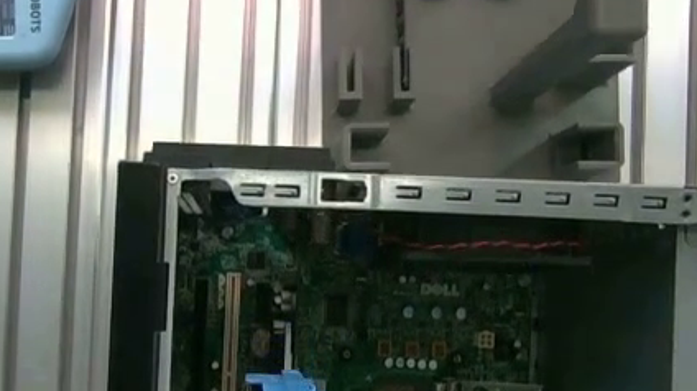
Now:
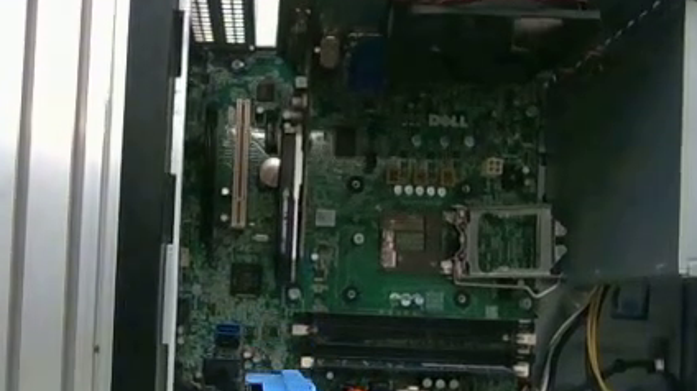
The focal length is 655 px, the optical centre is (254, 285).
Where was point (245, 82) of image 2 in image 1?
[235, 250]
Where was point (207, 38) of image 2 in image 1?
[197, 211]
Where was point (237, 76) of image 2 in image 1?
[227, 243]
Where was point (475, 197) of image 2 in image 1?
[467, 367]
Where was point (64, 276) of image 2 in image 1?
out of view
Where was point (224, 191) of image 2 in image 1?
[214, 365]
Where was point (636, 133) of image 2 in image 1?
[627, 354]
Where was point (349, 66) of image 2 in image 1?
[340, 238]
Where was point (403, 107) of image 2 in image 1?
[395, 275]
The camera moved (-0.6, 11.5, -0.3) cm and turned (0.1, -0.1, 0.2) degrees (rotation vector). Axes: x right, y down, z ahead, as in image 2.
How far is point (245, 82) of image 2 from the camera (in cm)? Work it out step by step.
Match in image 1: (235, 250)
Lens distortion: small
Corrected for the turn = (235, 250) rotated by (-0.1, 0.1, -0.2) degrees = (236, 251)
Parallax in y = 251 − 82 = 169 px
Pixels from centre = 251 − 285 = -34 px
Depth = (focal length × move down − pixels from centre × move ahead) / parallax = (655 × 11.5 − (-34) × (-0.3)) / 169 = (7532.5 − 10.2) / 169 = 7522.3 / 169 = 44.5 cm
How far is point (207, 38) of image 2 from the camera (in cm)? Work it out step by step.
Match in image 1: (197, 211)
Lens distortion: small
Corrected for the turn = (197, 211) rotated by (-0.1, 0.1, -0.2) degrees = (198, 212)
Parallax in y = 212 − 38 = 174 px
Pixels from centre = 212 − 285 = -73 px
Depth = (focal length × move down − pixels from centre × move ahead) / parallax = (655 × 11.5 − (-73) × (-0.3)) / 174 = (7532.5 − 21.9) / 174 = 7510.6 / 174 = 43.2 cm
